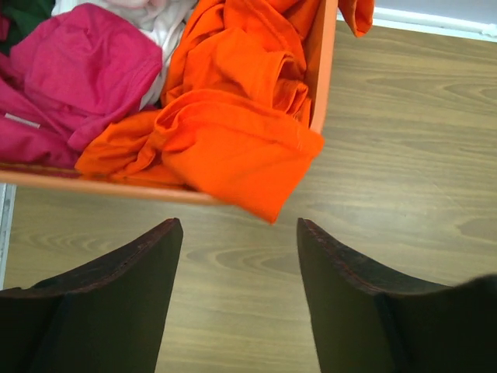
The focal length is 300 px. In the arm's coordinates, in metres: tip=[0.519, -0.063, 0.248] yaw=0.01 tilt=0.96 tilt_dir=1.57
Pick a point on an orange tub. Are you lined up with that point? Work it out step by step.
Orange tub: at (318, 47)
Going straight down, the gripper lands at: (242, 217)
Error right in the picture ≈ 0.055 m
Error up in the picture ≈ 0.121 m
Picture right, in the arm's axes = (cos(yaw), sin(yaw)) = (cos(0.01), sin(0.01)) = (1.000, 0.010)
Picture up, in the arm's axes = (-sin(yaw), cos(yaw)) = (-0.010, 1.000)
Move = error right × picture right + error up × picture up = 0.055 × (1.000, 0.010) + 0.121 × (-0.010, 1.000) = (0.054, 0.122) m
Goal = tip + move = (0.519, -0.063) + (0.054, 0.122) = (0.573, 0.059) m
Length of the move = √(0.054² + 0.122²) = 0.133 m
Lined up (within 0.02 m)? 0.133 ≥ 0.02, so no
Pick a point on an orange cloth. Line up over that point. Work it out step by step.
Orange cloth: at (230, 136)
Going straight down, the gripper lands at: (242, 217)
Error right in the picture ≈ -0.007 m
Error up in the picture ≈ 0.059 m
Picture right, in the arm's axes = (cos(yaw), sin(yaw)) = (cos(0.01), sin(0.01)) = (1.000, 0.010)
Picture up, in the arm's axes = (-sin(yaw), cos(yaw)) = (-0.010, 1.000)
Move = error right × picture right + error up × picture up = -0.007 × (1.000, 0.010) + 0.059 × (-0.010, 1.000) = (-0.008, 0.059) m
Goal = tip + move = (0.519, -0.063) + (-0.008, 0.059) = (0.511, -0.004) m
Length of the move = √((-0.008)² + 0.059²) = 0.060 m
Lined up already (within 0.02 m)? 0.060 ≥ 0.02, so no
